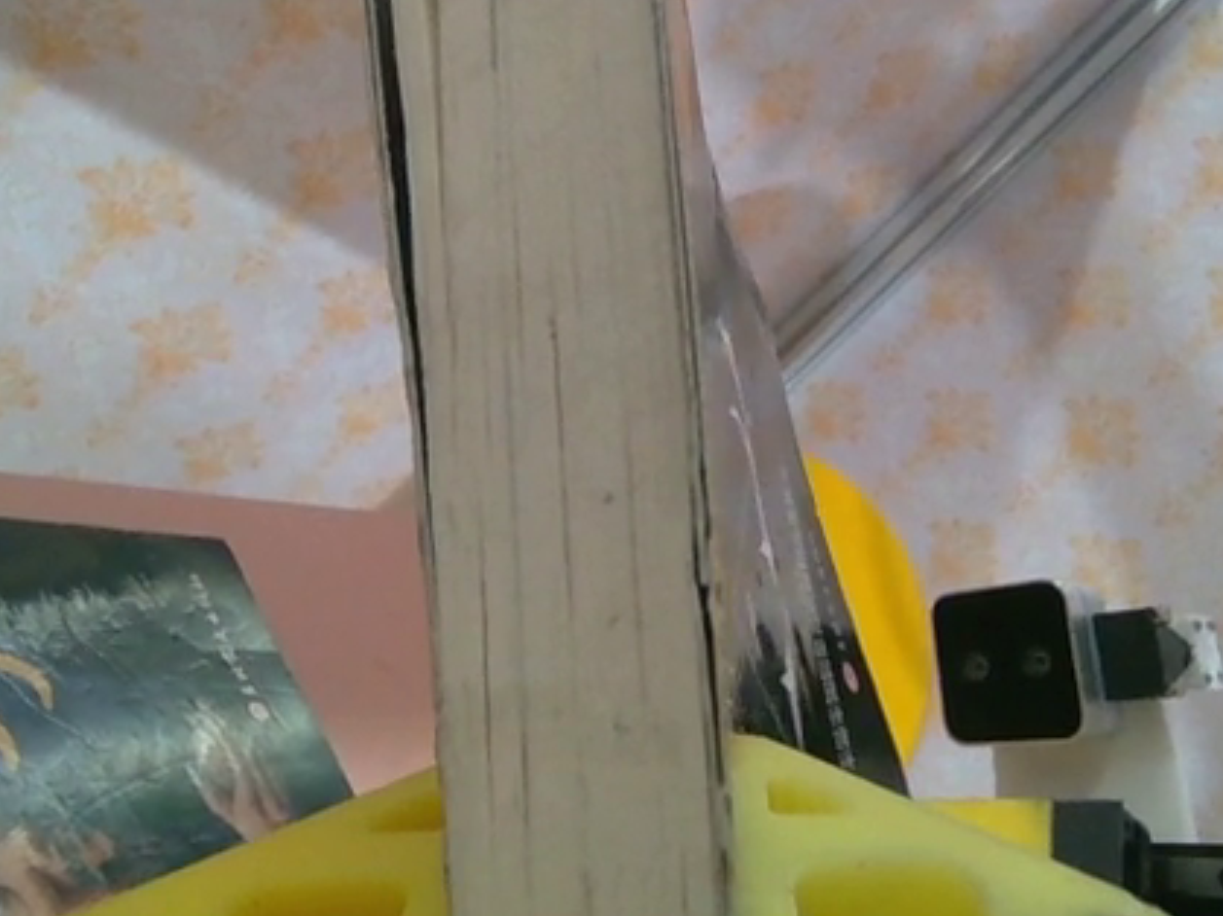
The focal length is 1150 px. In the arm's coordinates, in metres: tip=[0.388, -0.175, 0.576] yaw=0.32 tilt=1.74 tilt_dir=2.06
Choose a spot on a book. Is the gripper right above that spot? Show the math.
Book: pixel (556, 409)
Where the gripper would land: below the image
Offset right in the image ≈ -0.030 m
Offset up in the image ≈ -0.026 m (measured parallel to the ground, though from here the point appears above the landing spot)
Image right, in the arm's axes = (cos(yaw), sin(yaw)) = (cos(0.32), sin(0.32)) = (0.949, 0.315)
Image up, in the arm's axes = (-sin(yaw), cos(yaw)) = (-0.315, 0.949)
Move = offset right * image right + offset up * image up = -0.030 * (0.949, 0.315) + (-0.026) * (-0.315, 0.949) = (-0.020, -0.034) m
Target = tip + move = (0.388, -0.175) + (-0.020, -0.034) = (0.368, -0.209) m
Length of the move = sqrt((-0.020)^2 + (-0.034)^2) = 0.039 m
Lined up (within 0.02 m)? 0.039 >= 0.02, so no
